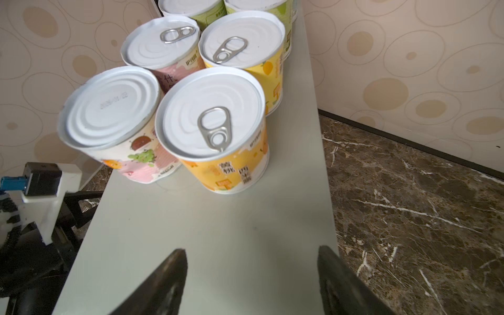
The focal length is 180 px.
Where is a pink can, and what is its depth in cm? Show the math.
Position in the image: (160, 47)
Opposite edges: (141, 66), (199, 30)
Apparent size = √((199 − 141)² + (66 − 30)²) = 68 px
True size ≈ 6.2 cm
Depth = focal length × true size ÷ apparent size = 180 × 6.2 ÷ 68 = 16.4 cm
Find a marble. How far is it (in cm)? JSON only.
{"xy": [419, 209], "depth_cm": 44.7}
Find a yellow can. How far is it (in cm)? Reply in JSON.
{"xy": [242, 42], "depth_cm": 15.1}
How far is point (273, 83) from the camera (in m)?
0.16
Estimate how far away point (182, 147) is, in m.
0.11
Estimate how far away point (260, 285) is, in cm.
12.2
